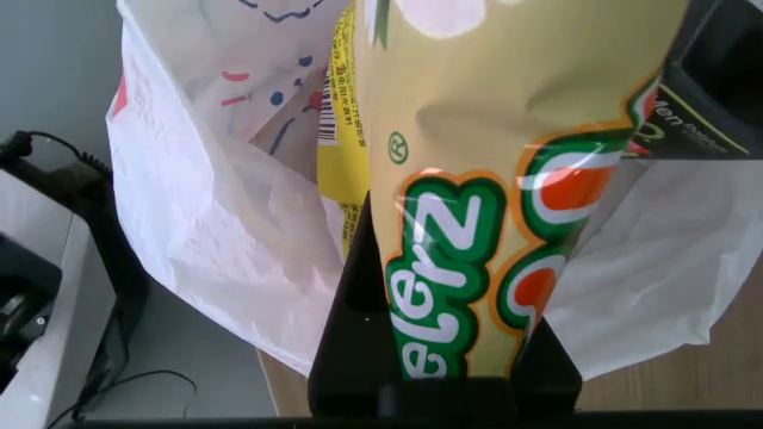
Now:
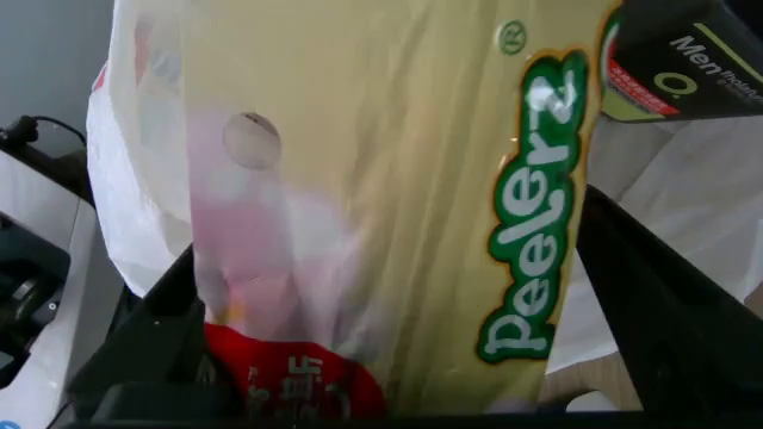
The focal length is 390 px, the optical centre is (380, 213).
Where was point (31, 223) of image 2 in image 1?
[21, 238]
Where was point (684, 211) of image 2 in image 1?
[657, 242]
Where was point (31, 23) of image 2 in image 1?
[26, 38]
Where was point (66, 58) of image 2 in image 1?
[60, 73]
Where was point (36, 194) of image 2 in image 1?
[26, 209]
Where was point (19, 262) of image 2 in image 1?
[9, 277]
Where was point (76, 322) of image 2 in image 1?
[66, 337]
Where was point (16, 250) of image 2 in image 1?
[5, 265]
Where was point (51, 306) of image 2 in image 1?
[40, 321]
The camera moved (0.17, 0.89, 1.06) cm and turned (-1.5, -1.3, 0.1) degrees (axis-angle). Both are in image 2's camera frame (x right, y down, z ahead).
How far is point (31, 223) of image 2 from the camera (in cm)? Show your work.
In image 1: (21, 238)
Lens distortion: small
Without the rotation = (21, 238) rotated by (1.5, 1.3, -0.1) degrees = (38, 228)
Disparity in x = 38 - 31 = 7 px, too small to triangulate
Depth ≈ 61.7 cm
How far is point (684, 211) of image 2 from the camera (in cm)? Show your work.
In image 1: (657, 242)
Lens distortion: small
Without the rotation = (657, 242) rotated by (1.5, 1.3, -0.1) degrees = (670, 232)
Disparity in y = 232 - 211 = 21 px
Pixels from centre = 232 - 213 = 19 px
Depth = (focal length · move down - pixels from centre · move ahead) / disparity = (390 · 0.89 - 19 · 1.06) / 21 = (347.1 - 20.14) / 21 = 326.96 / 21 = 15.6 cm
